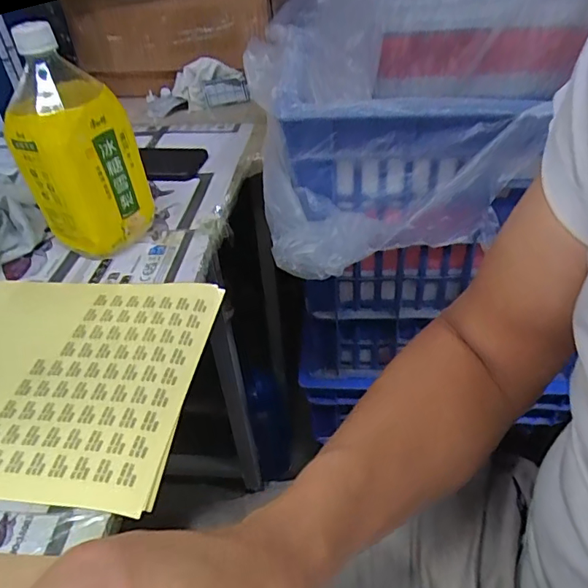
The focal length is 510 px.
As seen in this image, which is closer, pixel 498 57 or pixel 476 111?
pixel 476 111

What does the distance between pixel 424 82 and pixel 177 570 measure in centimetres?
121.4

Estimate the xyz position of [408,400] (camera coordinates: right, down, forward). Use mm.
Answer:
(72, 67, 320)

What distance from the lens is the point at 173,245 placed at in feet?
1.69

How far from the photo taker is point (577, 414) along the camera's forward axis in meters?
0.28

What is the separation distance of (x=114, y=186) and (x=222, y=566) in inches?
15.06

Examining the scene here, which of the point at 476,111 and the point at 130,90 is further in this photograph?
the point at 130,90

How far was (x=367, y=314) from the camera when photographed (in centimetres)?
71.8

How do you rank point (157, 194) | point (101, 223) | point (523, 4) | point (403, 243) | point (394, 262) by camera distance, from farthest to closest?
point (523, 4) → point (394, 262) → point (157, 194) → point (403, 243) → point (101, 223)

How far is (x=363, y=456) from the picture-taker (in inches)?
10.29

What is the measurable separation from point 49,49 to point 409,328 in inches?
21.62

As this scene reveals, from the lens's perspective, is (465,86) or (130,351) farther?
(465,86)

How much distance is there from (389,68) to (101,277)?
3.197ft

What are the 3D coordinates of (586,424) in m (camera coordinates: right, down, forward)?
(0.156, 0.070, 0.273)

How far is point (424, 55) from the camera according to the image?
4.188 ft

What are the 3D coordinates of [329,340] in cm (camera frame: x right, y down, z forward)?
(5.3, 6.9, 75.8)

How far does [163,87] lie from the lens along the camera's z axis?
0.85 m

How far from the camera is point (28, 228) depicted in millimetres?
518

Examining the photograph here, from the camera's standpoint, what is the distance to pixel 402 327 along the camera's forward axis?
0.73m

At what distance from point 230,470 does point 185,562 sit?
3.066ft

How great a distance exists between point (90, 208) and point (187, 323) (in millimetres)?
149

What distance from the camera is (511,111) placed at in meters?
0.49

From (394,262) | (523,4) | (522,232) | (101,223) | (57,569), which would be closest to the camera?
(57,569)
